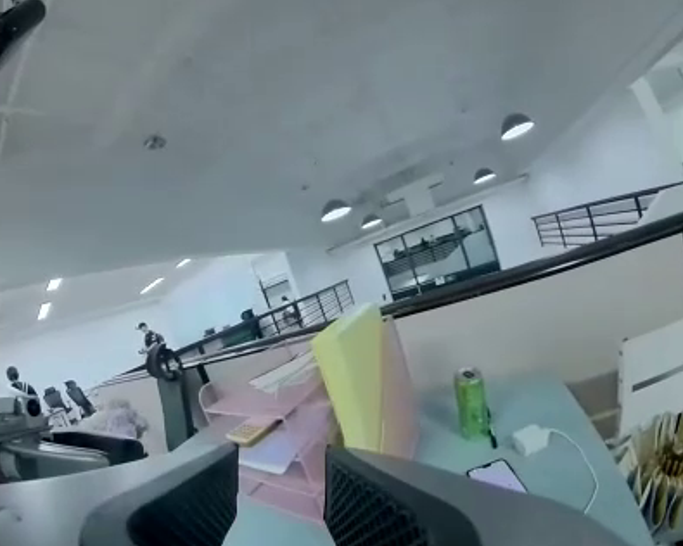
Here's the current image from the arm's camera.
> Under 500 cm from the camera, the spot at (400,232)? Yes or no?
no
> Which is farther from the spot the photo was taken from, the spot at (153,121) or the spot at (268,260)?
That would be the spot at (268,260).
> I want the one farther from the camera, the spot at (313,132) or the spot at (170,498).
The spot at (313,132) is further away.
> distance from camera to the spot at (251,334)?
386 cm or so.
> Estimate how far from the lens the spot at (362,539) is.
I'd estimate 6 cm.
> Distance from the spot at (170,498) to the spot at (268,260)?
I'd say 616 cm.
